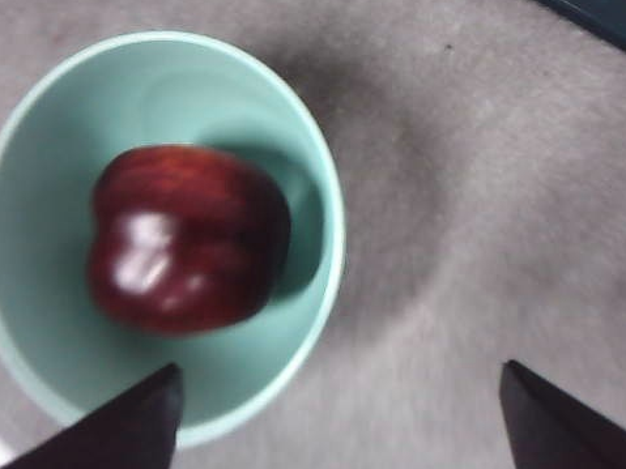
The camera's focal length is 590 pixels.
Q: Point to a plum.
A: (188, 239)
Q: For this image, determine the depth of pixel (539, 272). Use mm. Reply in plain English.
A: Estimated at 197 mm.
Q: Compute the depth of the bowl near (56, 126) in camera coordinates. Use mm. Reply in plain English.
A: It's about 200 mm away.
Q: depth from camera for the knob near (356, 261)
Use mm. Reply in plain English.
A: I can't see the knob here.
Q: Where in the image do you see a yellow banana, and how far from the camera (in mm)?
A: This image doesn't seem to have a yellow banana in it.
